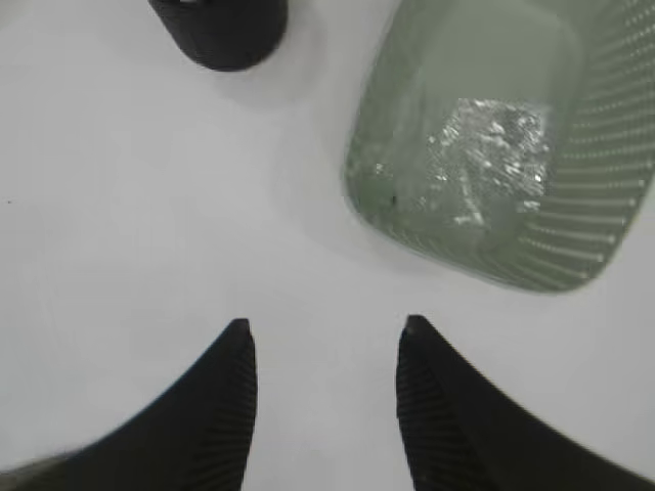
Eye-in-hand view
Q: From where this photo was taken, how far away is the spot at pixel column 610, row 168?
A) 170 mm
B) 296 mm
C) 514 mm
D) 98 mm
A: B
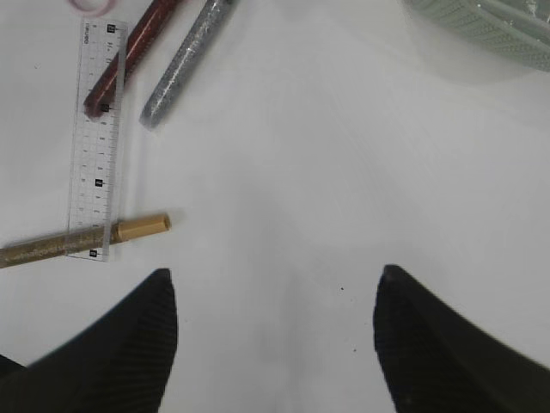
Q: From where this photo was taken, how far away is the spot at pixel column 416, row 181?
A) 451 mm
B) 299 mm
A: B
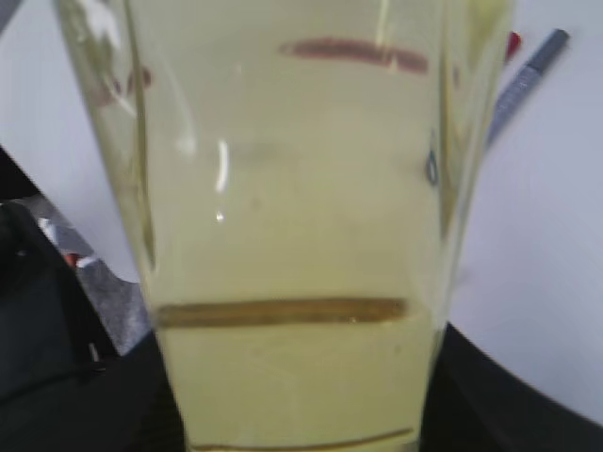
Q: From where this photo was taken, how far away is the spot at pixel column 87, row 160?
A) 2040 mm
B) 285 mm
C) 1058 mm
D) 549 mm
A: D
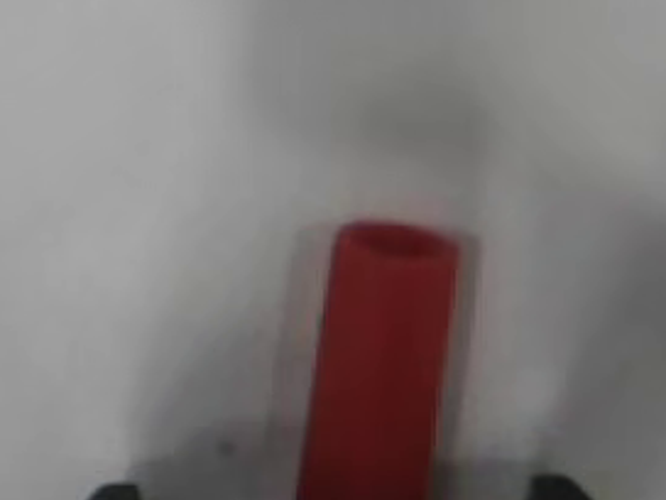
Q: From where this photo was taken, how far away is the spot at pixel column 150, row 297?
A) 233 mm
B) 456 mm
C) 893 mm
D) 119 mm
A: D
